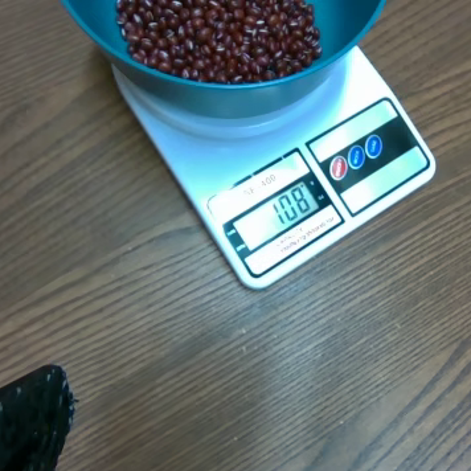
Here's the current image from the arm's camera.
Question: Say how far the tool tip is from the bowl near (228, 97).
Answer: 148 millimeters

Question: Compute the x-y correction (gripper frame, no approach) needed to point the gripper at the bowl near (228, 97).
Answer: 25 millimeters to the left, 43 millimeters up

